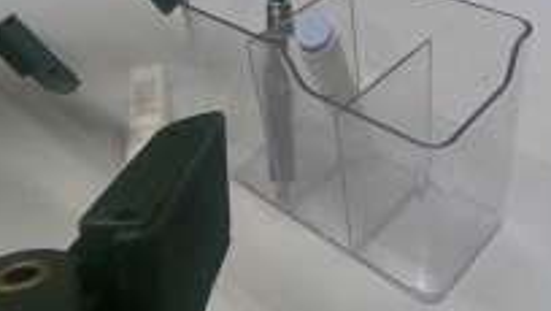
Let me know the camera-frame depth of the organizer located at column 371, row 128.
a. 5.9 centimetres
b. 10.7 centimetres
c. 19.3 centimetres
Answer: c
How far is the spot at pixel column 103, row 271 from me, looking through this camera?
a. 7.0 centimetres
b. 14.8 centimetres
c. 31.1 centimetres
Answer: a
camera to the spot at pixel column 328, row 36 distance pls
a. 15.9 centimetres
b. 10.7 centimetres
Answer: a
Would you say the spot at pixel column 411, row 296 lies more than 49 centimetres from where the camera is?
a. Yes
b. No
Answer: b
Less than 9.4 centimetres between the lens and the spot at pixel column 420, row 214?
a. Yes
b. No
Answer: b
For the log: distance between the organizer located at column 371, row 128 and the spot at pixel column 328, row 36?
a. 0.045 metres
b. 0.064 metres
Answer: a
